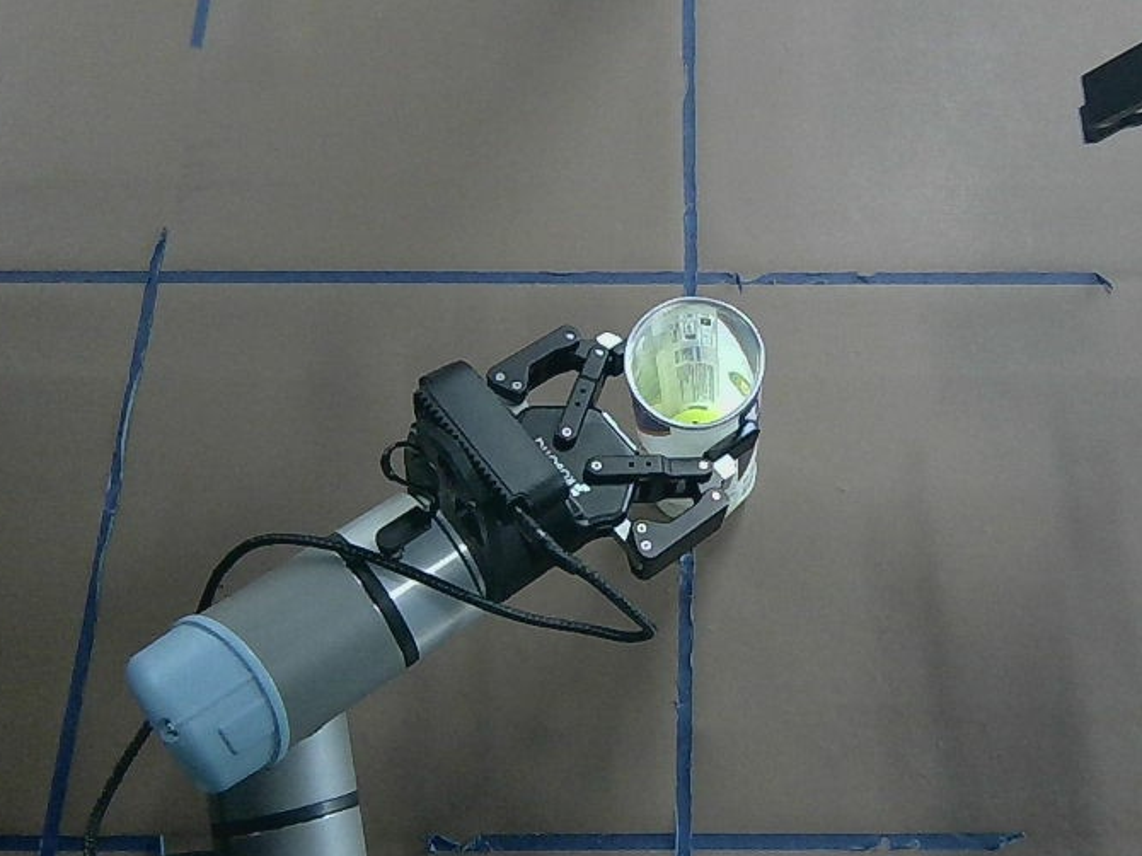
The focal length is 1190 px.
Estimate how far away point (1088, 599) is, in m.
0.814
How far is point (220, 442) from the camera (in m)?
0.849
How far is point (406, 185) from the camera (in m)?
0.926
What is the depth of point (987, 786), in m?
0.768
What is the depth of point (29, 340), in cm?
87.5
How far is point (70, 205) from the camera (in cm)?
91.6
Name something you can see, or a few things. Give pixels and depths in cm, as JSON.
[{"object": "clear plastic tennis ball can", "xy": [694, 355], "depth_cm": 71.4}]
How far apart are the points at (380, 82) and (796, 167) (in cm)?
34.1
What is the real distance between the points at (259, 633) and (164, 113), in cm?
58.2
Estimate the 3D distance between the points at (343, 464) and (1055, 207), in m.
0.568
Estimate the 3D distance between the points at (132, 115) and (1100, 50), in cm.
77.8
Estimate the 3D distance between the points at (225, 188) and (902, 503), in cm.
57.1
